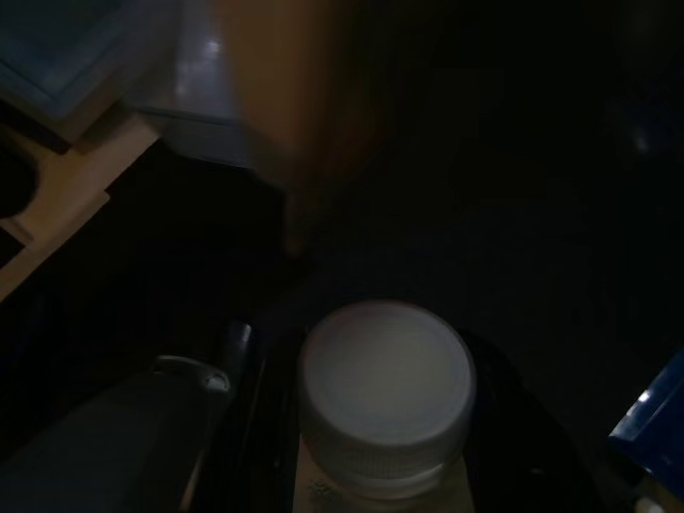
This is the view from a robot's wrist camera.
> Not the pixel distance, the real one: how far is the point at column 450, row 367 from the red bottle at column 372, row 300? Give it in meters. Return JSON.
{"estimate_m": null}
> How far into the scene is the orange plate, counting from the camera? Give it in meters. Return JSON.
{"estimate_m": null}
